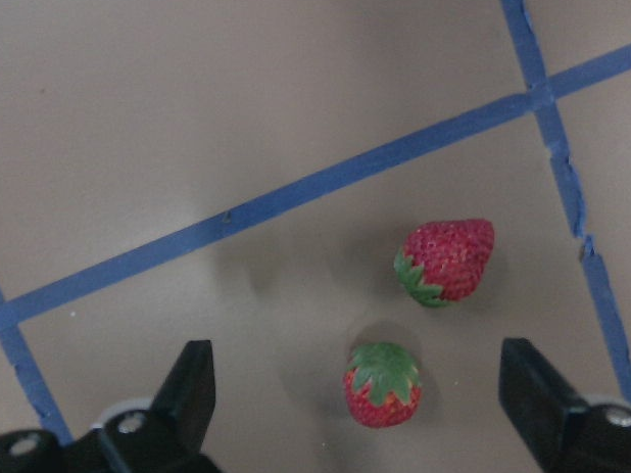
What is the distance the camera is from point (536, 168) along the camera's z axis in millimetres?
199

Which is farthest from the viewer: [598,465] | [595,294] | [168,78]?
[595,294]

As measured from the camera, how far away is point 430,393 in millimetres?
209

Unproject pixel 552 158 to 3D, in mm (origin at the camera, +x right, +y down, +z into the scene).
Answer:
(99, -32, 198)

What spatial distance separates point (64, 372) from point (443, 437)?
0.16 m

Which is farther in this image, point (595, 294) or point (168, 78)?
point (595, 294)

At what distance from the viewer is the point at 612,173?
0.20 metres

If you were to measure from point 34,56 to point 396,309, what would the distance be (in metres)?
0.17

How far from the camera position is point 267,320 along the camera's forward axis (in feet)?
0.66

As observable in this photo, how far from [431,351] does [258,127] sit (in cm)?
11.9

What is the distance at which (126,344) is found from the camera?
0.20 meters

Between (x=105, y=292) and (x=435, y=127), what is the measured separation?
15.0 cm

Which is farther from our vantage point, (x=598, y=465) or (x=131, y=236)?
(x=131, y=236)

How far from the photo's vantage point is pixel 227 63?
18.6 cm

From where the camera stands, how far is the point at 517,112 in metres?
0.20

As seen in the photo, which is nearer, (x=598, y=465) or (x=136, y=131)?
(x=598, y=465)

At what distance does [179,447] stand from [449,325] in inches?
5.56

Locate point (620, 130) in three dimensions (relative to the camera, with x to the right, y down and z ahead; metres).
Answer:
(0.128, -0.045, 0.198)

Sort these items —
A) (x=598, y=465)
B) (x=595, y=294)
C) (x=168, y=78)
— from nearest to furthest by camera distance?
(x=598, y=465) < (x=168, y=78) < (x=595, y=294)

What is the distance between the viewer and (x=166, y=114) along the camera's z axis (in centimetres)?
18.8

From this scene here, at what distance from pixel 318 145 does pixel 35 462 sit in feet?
0.46

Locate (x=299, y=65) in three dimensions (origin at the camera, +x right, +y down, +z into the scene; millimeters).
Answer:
(-6, -67, 188)

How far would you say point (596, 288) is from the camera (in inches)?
8.13
